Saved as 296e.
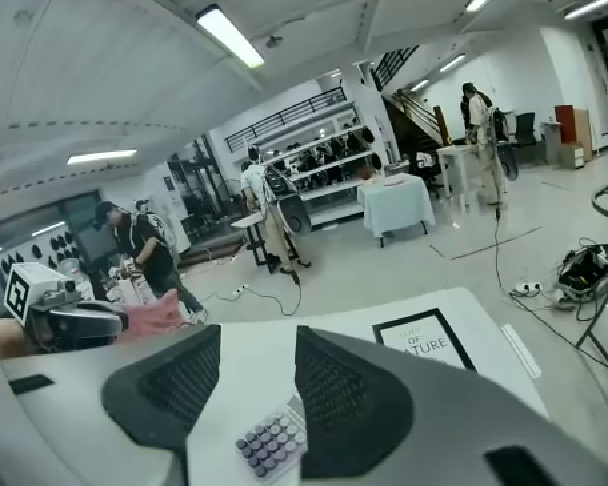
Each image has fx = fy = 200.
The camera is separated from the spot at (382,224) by 7.3ft.
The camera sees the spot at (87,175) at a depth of 8.4ft.
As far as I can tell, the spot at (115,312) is 0.6ft from the camera.
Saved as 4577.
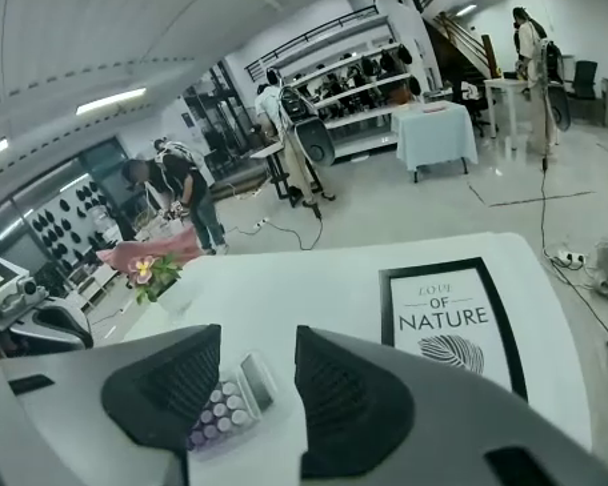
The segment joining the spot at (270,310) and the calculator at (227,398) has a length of 0.5ft.
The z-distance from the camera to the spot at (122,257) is 3.5ft.
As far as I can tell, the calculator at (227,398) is 0.7ft from the camera.
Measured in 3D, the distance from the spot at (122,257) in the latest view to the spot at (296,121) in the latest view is 6.0ft.
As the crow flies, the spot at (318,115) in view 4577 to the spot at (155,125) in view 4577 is 14.7ft.
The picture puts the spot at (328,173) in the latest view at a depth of 9.9ft.
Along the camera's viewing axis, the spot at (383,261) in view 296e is 7.0ft out.
